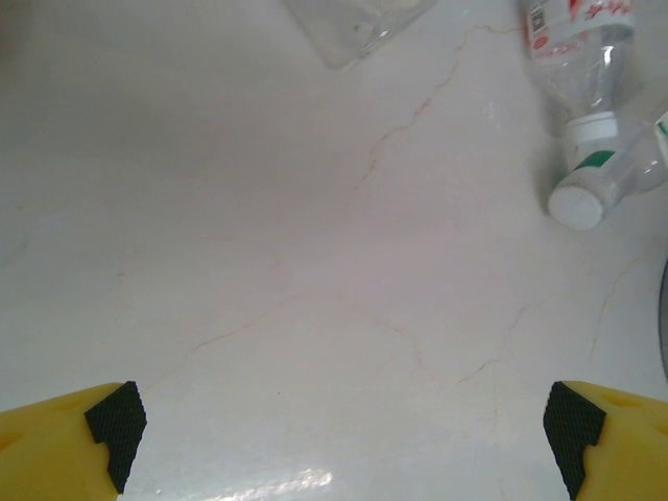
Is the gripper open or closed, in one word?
Open

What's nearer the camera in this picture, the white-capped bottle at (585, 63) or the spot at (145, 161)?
The spot at (145, 161) is closest.

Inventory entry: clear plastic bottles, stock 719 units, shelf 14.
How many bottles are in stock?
There are 719 units in stock.

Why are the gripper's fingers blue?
They aren't blue; the gripper's fingers are yellow with black pads.

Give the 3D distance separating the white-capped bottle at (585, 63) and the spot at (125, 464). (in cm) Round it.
It comes to 35 centimetres.

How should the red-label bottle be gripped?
Gently, without crushing it

